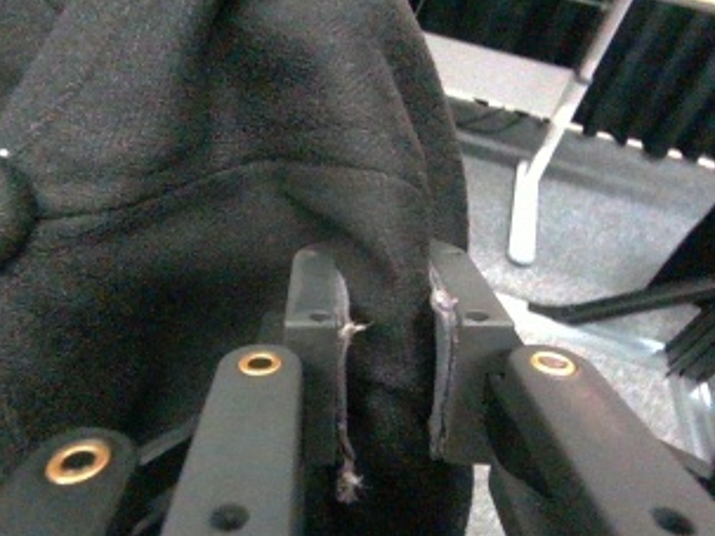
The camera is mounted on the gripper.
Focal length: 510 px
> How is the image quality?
The image is somewhat grainy and soft, with dark areas lacking detail.
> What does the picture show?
A two-fingered gripper is positioned around a fold of dark cloth, with a grey floor and a light-coloured metal leg in the background.
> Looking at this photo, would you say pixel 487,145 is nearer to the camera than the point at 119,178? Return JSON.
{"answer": false}
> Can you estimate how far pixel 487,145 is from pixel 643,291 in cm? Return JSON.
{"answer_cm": 84.4}
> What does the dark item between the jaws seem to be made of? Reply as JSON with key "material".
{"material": "fabric"}
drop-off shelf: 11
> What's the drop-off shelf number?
Shelf 11
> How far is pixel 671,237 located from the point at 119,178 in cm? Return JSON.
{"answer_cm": 188.9}
